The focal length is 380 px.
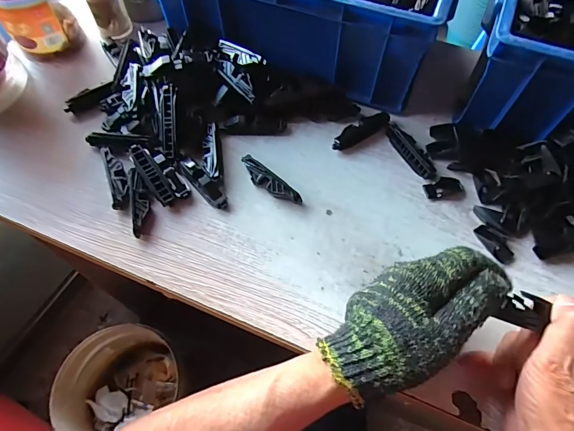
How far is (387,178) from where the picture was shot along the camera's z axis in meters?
0.420

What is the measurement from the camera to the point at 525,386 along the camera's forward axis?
0.258 meters

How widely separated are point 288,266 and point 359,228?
0.278 ft

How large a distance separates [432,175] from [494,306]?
17.9 centimetres

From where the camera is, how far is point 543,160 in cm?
38.4

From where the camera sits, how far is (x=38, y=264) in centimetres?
124.7

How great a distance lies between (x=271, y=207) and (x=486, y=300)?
21.8cm

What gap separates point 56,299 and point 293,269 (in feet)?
3.067

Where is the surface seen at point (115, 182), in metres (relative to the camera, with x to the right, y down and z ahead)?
(-0.180, -0.035, 0.397)

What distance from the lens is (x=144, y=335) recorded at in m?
0.974

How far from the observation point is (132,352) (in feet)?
3.181

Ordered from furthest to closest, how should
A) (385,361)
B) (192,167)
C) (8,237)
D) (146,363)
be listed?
(8,237)
(146,363)
(192,167)
(385,361)

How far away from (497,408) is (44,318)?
109.6 centimetres

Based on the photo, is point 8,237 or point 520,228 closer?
point 520,228

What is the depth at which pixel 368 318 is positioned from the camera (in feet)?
0.911

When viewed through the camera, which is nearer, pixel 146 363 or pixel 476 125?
pixel 476 125

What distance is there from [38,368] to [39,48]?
2.876ft

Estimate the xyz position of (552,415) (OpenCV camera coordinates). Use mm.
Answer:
(169, 128, 240)

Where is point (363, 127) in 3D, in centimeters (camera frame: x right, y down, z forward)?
(9.0, -10.4, 44.2)

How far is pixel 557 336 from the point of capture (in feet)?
0.835

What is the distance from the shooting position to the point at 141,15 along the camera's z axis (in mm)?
541

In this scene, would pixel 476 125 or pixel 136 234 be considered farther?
pixel 476 125

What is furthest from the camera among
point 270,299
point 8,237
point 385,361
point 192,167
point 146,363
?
point 8,237
